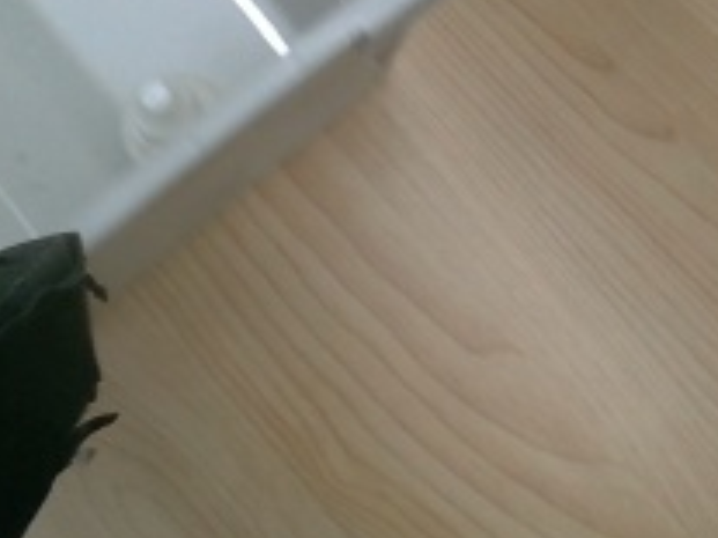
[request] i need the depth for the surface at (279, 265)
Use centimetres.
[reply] 25.5 cm
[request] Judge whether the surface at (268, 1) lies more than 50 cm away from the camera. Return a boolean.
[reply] False
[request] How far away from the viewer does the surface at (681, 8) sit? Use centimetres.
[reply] 26.9 cm
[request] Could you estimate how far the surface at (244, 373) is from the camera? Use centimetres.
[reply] 25.3 cm
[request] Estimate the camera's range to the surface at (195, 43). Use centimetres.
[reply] 25.3 cm
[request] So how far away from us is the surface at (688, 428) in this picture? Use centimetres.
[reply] 26.5 cm
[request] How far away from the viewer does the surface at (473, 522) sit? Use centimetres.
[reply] 25.8 cm
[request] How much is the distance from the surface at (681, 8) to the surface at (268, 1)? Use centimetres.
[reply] 15.0 cm
